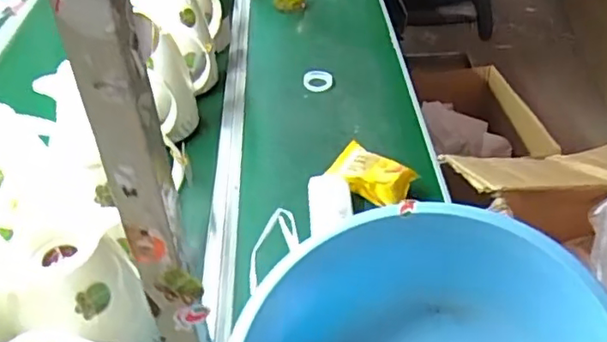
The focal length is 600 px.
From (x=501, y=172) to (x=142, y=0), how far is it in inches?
33.30

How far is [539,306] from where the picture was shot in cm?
65.3

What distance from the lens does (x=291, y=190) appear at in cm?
119.2

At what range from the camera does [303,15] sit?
2.190 metres

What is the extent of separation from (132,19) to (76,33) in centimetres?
3.4

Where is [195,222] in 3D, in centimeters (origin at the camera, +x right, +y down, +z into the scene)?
(-17.6, 8.3, 98.7)

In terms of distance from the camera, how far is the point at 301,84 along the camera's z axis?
1515 mm

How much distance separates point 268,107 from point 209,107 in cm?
14.3

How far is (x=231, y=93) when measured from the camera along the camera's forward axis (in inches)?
57.21

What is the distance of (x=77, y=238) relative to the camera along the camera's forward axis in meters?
0.711

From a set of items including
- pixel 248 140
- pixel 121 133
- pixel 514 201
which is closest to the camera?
pixel 121 133

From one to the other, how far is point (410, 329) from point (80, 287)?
374 mm

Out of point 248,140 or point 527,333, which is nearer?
point 527,333

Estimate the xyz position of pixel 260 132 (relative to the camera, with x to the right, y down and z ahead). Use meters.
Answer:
(-0.096, -0.087, 1.353)

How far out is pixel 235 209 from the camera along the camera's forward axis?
42.58 inches

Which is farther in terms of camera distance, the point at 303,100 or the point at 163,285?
the point at 303,100

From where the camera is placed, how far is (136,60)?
0.345 meters

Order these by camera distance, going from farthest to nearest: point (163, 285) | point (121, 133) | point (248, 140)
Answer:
point (248, 140) > point (163, 285) > point (121, 133)

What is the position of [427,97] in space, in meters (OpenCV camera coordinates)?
(0.580, -0.345, 2.776)

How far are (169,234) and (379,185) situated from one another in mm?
645

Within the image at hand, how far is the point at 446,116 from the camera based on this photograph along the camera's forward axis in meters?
2.729

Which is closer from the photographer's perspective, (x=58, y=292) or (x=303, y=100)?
(x=58, y=292)

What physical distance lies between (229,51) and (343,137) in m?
0.508
